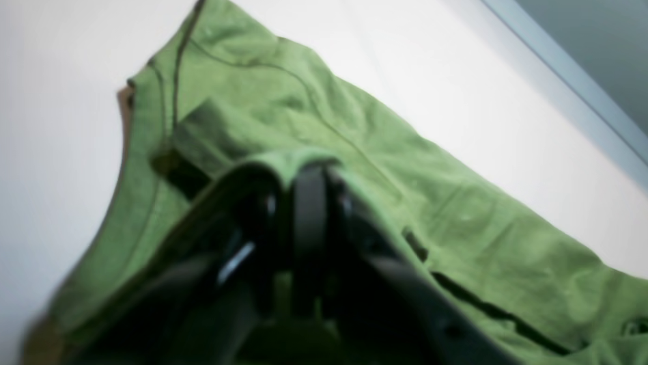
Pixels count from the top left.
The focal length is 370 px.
Find the real distance, not the image one, between the spot at (483,227) and the spot at (503,319). Use cm. -> 7.4 centimetres
For this image, determine the depth of the spot at (599,238). Use cm. -> 42.4 centimetres
Along the viewing direction, how far away is the spot at (85,53) in cm? -> 22.5 centimetres
depth from camera for the spot at (26,312)
Use cm. -> 15.9 centimetres
